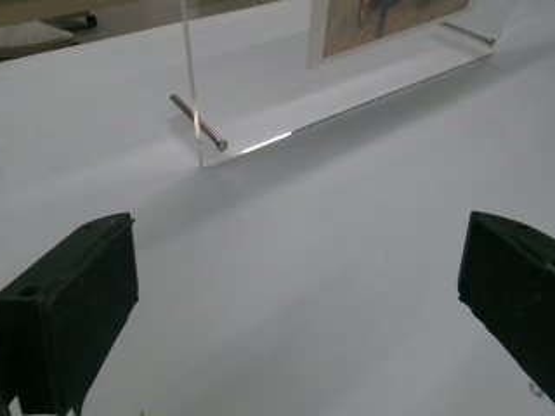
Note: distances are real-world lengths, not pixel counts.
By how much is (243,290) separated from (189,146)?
12.0cm

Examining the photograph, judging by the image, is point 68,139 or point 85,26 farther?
point 85,26

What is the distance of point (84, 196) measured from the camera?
0.712ft

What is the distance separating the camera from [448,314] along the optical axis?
0.585 feet

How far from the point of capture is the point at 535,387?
6.21 inches

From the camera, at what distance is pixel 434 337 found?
17.0 centimetres

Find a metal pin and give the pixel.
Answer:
[198,122]

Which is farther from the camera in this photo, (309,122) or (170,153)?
(309,122)

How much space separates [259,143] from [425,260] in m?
0.13

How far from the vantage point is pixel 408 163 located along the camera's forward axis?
25.5cm

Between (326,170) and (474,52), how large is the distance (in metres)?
0.25

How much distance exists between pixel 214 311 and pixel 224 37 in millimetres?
312

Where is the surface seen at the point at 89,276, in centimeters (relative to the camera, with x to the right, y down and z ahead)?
(-3.7, 1.3, 7.1)

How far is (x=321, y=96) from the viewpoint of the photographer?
31.2cm

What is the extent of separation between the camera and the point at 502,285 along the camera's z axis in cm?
8.4

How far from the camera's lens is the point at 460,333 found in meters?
0.17

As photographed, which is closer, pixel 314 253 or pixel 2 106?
pixel 314 253

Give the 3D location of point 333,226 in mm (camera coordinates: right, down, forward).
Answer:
(31, 10, 213)
